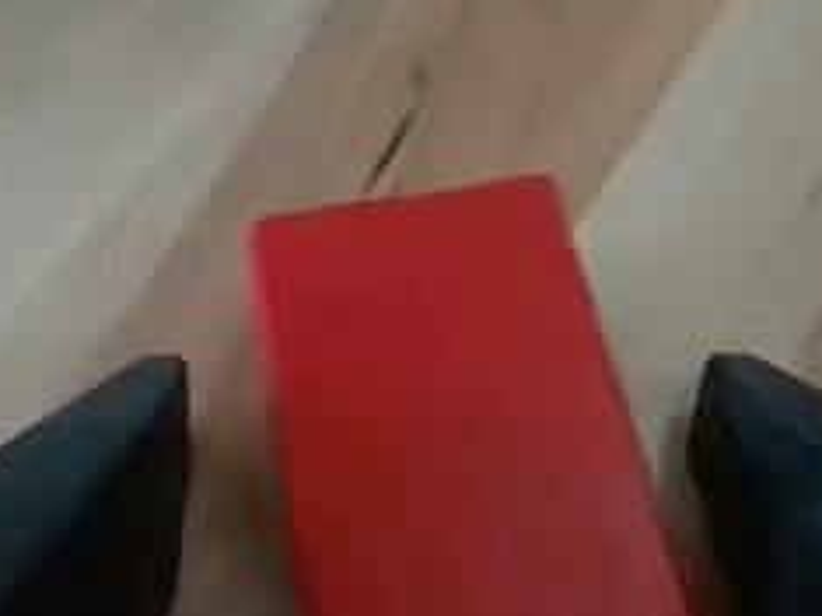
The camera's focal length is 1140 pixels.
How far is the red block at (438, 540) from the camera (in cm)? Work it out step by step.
True span: about 2.9 cm
Opposite edges: (294, 573), (649, 494)
Apparent span = sqrt((649 - 294)^2 + (573 - 494)^2) = 364 px
Depth = focal length * true span / apparent span = 1140 * 2.9 / 364 = 9.1 cm
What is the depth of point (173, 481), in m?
0.095
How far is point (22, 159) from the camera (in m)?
0.130
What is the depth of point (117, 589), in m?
0.081
